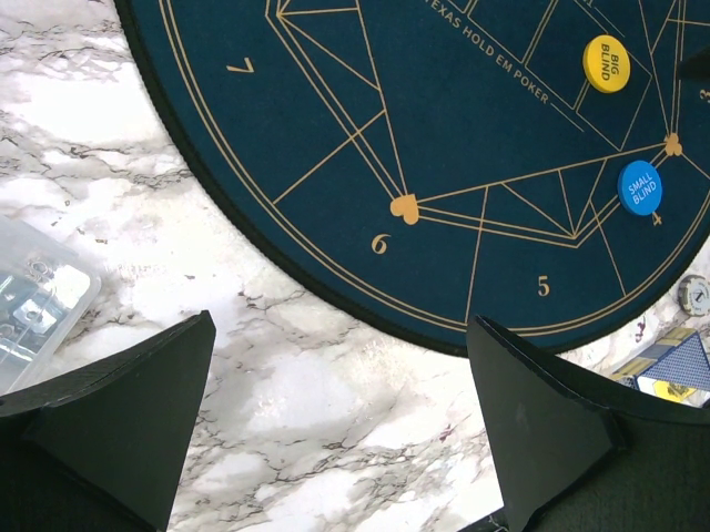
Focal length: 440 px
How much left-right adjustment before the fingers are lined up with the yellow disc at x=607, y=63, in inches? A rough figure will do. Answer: 9 inches right
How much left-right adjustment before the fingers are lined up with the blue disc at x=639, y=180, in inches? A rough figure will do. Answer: 10 inches right
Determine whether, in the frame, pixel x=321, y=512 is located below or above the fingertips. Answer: below
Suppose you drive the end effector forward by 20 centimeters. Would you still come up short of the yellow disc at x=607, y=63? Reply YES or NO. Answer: YES
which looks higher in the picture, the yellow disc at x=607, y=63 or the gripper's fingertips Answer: the yellow disc at x=607, y=63
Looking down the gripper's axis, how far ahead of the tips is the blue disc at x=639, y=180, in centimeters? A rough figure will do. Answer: 23 centimeters
